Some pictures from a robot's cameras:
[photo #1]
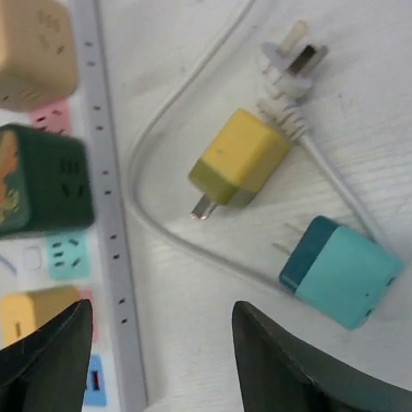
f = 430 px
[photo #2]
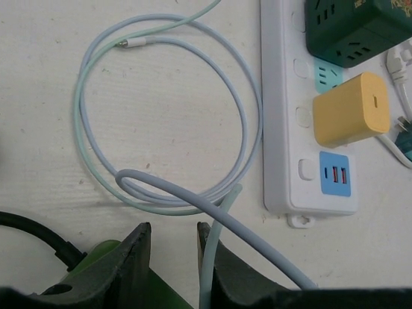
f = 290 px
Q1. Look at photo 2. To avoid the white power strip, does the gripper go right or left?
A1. left

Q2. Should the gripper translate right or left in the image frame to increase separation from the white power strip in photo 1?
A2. right

